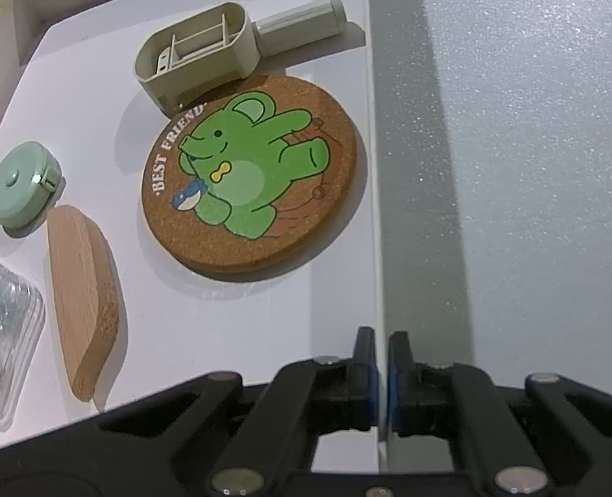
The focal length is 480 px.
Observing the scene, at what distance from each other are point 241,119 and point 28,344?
148 mm

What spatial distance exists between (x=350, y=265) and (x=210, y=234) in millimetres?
57

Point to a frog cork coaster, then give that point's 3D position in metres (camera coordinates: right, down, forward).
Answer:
[250, 174], at (-0.023, -0.030, 0.197)

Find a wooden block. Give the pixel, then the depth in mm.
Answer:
(82, 291), 188 mm

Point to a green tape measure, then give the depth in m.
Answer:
(22, 183), 0.225 m

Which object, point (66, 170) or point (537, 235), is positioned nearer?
point (537, 235)

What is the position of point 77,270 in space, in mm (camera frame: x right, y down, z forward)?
(-99, 10, 192)

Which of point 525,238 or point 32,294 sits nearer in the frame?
point 525,238

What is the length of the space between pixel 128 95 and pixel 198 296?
13.1 centimetres

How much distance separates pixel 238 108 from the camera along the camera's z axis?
213 millimetres

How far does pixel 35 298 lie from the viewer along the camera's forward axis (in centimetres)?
21.1

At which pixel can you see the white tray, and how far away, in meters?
(362, 136), 0.201 meters

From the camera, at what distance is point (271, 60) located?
23.3 cm

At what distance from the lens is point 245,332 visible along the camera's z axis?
0.181 meters

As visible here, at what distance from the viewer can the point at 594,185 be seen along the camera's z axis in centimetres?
17.0

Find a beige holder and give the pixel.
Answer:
[198,56]

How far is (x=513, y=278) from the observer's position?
0.165 m

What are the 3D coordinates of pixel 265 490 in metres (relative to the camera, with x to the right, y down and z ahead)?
(-0.006, 0.030, 0.055)

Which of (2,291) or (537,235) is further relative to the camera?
(2,291)

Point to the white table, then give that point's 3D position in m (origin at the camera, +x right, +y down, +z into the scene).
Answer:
[599, 131], at (0.127, -0.051, 0.179)

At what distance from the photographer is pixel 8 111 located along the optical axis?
27.9 centimetres

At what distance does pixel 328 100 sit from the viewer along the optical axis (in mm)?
204

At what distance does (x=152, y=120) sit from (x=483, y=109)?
0.533ft
